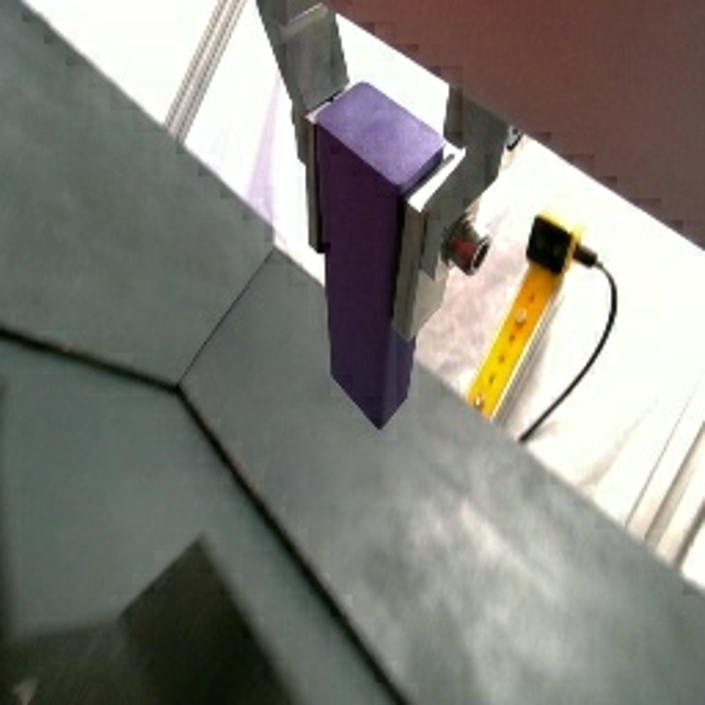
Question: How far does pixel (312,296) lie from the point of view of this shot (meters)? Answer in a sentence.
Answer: From the viewpoint of this photo, pixel (312,296) is 0.510 meters away.

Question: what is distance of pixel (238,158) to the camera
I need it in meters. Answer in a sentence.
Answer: The range from the camera to pixel (238,158) is 0.798 meters.

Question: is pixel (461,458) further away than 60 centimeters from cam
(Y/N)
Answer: N

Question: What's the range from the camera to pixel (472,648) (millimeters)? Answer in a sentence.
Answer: Seen from the camera, pixel (472,648) lies at a depth of 276 millimeters.

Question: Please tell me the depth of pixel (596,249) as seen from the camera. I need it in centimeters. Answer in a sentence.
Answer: Pixel (596,249) is at a depth of 47.1 centimeters.

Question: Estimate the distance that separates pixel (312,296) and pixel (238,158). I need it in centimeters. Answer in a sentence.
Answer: In the real scene, pixel (312,296) and pixel (238,158) are separated by 39.7 centimeters, point to point.

